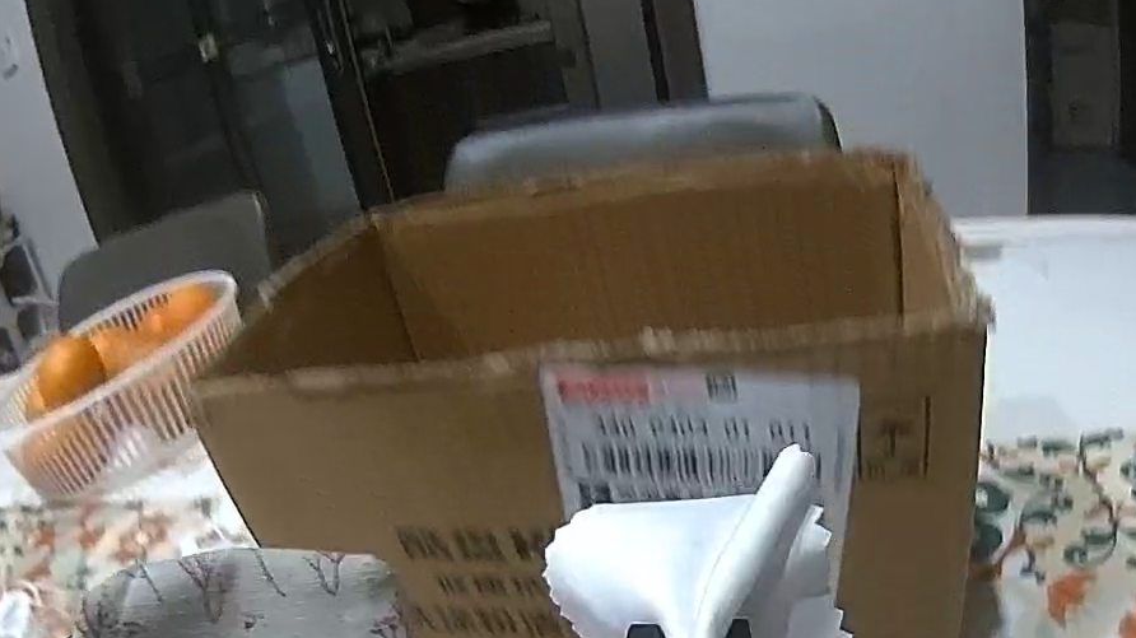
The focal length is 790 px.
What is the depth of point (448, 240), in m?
0.316
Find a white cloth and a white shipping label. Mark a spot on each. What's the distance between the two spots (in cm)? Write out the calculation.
White cloth: pixel (688, 569), depth ≈ 12.5 cm
White shipping label: pixel (632, 431), depth ≈ 18.5 cm
Gap across the image ≈ 2.6 cm
Depth gap = 18.5 - 12.5 = 6.0 cm
Distance = √(gap across the image² + depth gap²) = √(2.6² + 6.0²) = 6.5 cm
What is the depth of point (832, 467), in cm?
18.5
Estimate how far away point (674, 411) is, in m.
0.181
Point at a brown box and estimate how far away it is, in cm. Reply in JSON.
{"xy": [377, 408], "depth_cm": 19.2}
